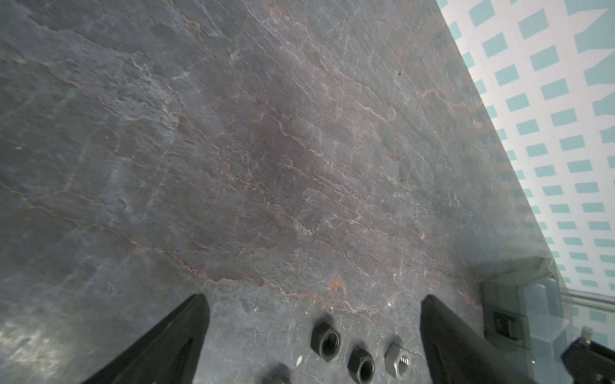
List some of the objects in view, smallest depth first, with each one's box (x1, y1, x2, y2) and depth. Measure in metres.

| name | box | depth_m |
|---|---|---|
| dark metal hex nut | [310, 322, 340, 362] | 0.172 |
| dark metal hex nut | [348, 348, 374, 384] | 0.179 |
| dark metal hex nut | [385, 344, 410, 380] | 0.206 |

